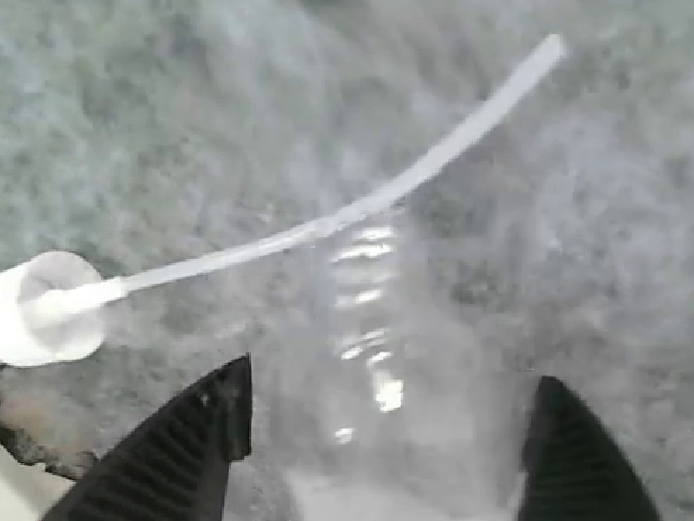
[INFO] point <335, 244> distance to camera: 128mm
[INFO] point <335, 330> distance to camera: 139mm
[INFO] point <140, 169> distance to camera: 131mm
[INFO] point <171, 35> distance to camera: 115mm
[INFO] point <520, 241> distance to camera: 119mm
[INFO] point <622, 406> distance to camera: 131mm
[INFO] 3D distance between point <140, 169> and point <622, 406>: 111mm
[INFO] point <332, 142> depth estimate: 118mm
